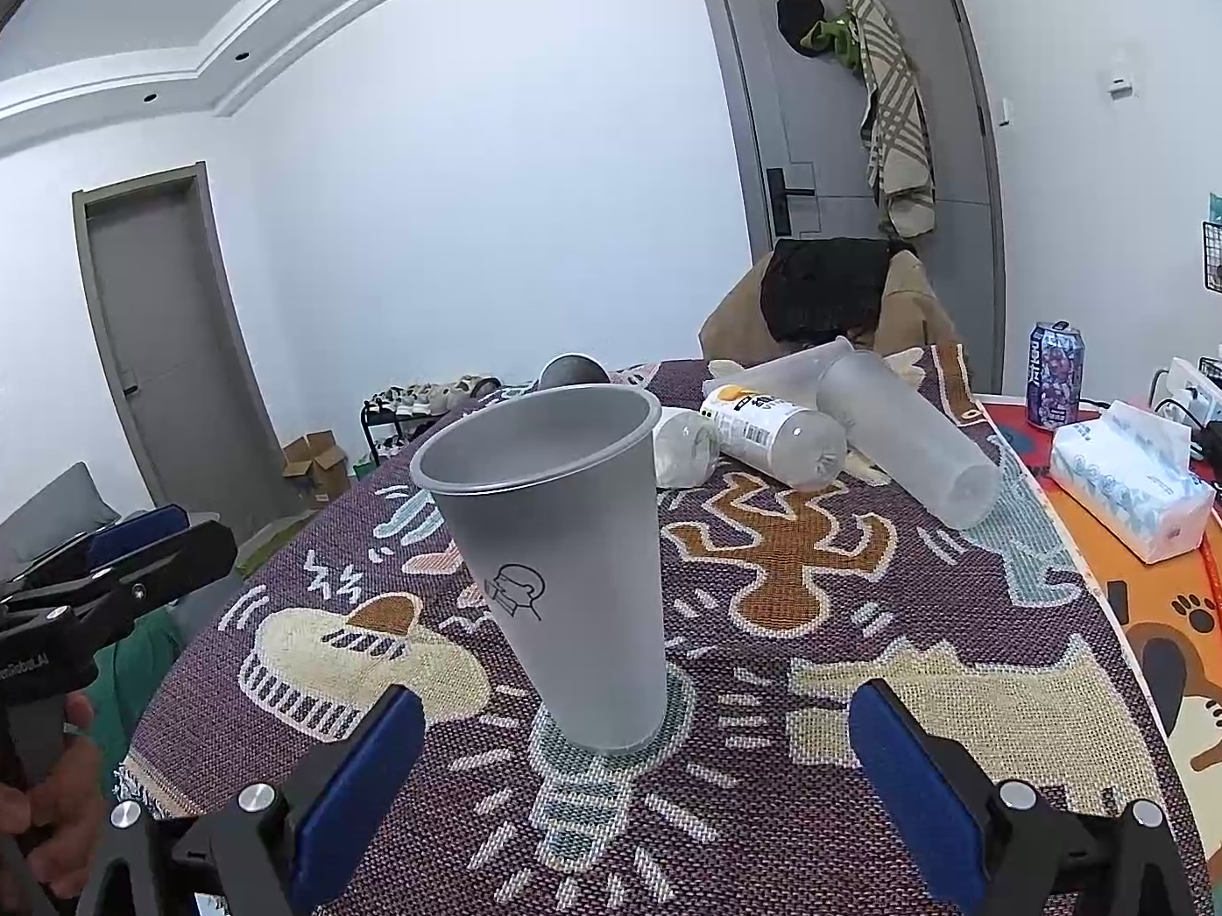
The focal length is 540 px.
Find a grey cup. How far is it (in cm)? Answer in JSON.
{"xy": [569, 561], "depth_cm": 16.4}
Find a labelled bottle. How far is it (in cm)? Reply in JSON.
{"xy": [775, 439], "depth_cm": 38.9}
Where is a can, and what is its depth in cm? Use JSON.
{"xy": [1056, 373], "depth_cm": 40.6}
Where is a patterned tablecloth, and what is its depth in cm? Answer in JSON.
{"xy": [810, 850], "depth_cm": 17.5}
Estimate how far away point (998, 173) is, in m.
1.17
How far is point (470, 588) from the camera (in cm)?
36.6
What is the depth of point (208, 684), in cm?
30.0
